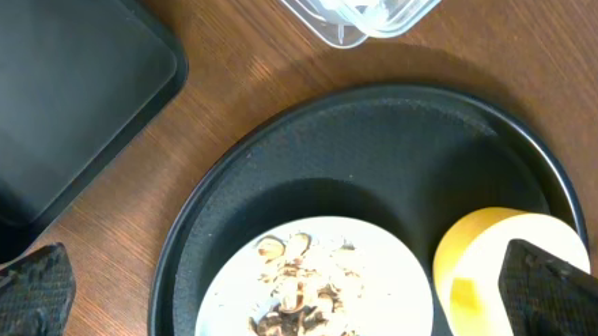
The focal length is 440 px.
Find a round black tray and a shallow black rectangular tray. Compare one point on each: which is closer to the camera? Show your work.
Round black tray: at (393, 155), depth ≈ 34.7 cm
Shallow black rectangular tray: at (22, 68), depth ≈ 29.2 cm
Comparison: 29.2 < 34.7
Closer: shallow black rectangular tray
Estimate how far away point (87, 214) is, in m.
0.314
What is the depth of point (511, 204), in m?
0.372
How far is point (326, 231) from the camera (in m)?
0.338
